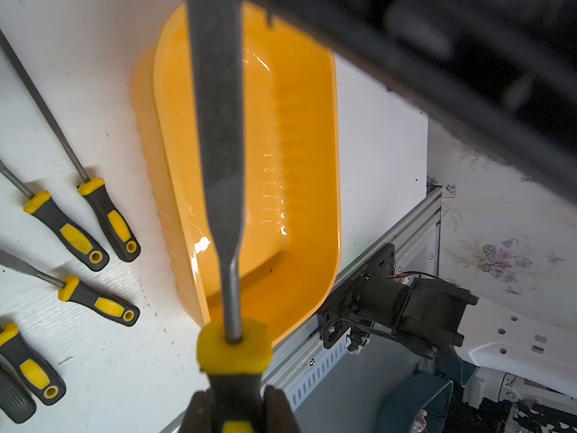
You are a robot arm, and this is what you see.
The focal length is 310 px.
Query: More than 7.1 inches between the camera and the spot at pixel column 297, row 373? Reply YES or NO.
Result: YES
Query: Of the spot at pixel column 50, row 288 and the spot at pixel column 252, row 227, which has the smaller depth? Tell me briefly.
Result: The spot at pixel column 50, row 288 is the nearer one.
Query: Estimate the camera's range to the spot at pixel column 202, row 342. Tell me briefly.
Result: That's 2.9 inches.
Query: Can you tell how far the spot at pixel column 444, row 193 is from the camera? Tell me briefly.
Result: Roughly 27.8 inches.
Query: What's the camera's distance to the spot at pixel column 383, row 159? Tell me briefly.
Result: 19.9 inches or so.
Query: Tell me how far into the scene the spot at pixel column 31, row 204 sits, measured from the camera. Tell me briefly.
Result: I'd say 6.6 inches.
